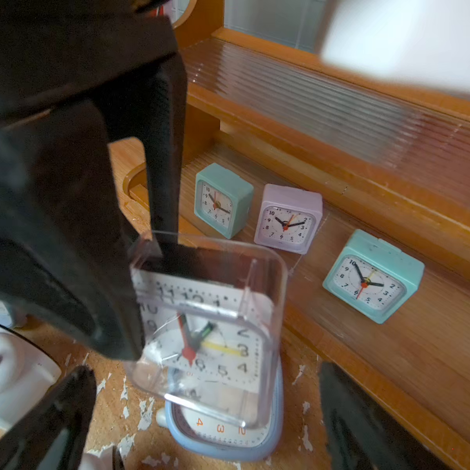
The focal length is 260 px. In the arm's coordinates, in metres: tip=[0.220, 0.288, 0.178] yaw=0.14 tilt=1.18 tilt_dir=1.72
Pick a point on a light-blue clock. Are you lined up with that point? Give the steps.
Light-blue clock: pixel (373, 278)
Spot straight below the gripper: (206, 380)
Error right in the picture: about 0.146 m
Error up in the picture: about 0.099 m
Picture right, in the arm's axes = (cos(yaw), sin(yaw)) = (cos(0.14), sin(0.14)) = (0.990, 0.140)
Picture up, in the arm's axes = (-sin(yaw), cos(yaw)) = (-0.140, 0.990)
Move = error right * picture right + error up * picture up = 0.146 * (0.990, 0.140) + 0.099 * (-0.140, 0.990) = (0.131, 0.118) m
New position = tip + move = (0.220, 0.288) + (0.131, 0.118) = (0.351, 0.406) m
Distance to move = sqrt(0.131^2 + 0.118^2) = 0.176 m
Lined up (within 0.02 m)? 0.176 >= 0.02, so no
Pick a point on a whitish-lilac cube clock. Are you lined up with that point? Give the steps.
Whitish-lilac cube clock: pixel (292, 206)
Spot straight below the gripper: (206, 380)
Error right in the picture: about 0.085 m
Error up in the picture: about 0.167 m
Picture right, in the arm's axes = (cos(yaw), sin(yaw)) = (cos(0.14), sin(0.14)) = (0.990, 0.140)
Picture up, in the arm's axes = (-sin(yaw), cos(yaw)) = (-0.140, 0.990)
Move = error right * picture right + error up * picture up = 0.085 * (0.990, 0.140) + 0.167 * (-0.140, 0.990) = (0.061, 0.177) m
New position = tip + move = (0.220, 0.288) + (0.061, 0.177) = (0.281, 0.465) m
Distance to move = sqrt(0.061^2 + 0.177^2) = 0.187 m
Lined up (within 0.02 m)? 0.187 >= 0.02, so no
